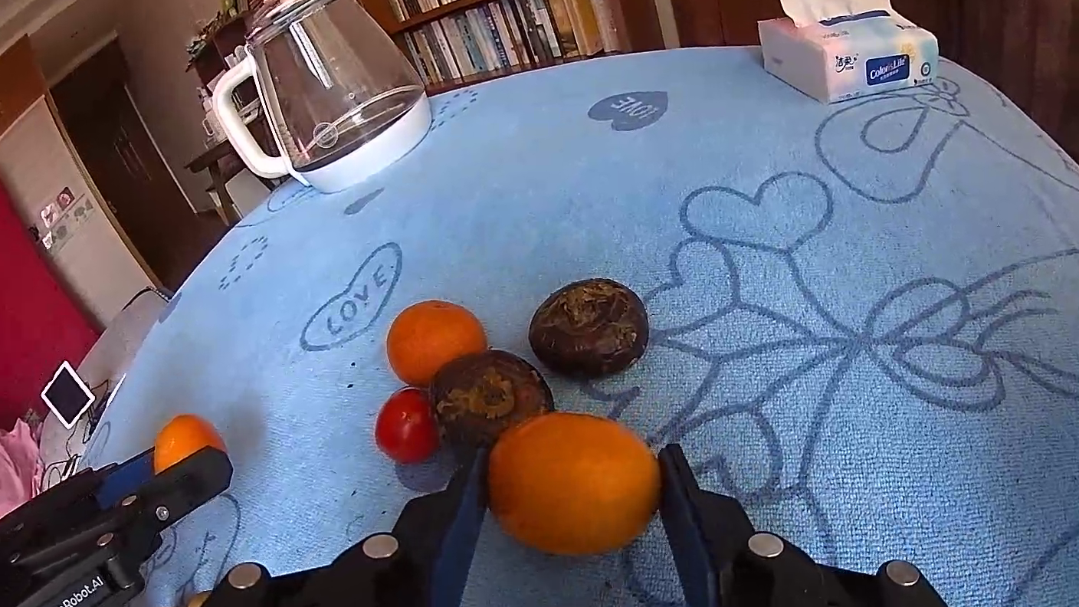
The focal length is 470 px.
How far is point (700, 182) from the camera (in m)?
0.231
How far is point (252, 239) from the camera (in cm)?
36.7
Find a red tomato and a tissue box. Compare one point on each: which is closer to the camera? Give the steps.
Red tomato: pixel (408, 424), depth ~ 15.7 cm
Tissue box: pixel (851, 48), depth ~ 23.5 cm
Comparison: 15.7 < 23.5
Closer to the camera: red tomato
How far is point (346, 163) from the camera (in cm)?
36.7
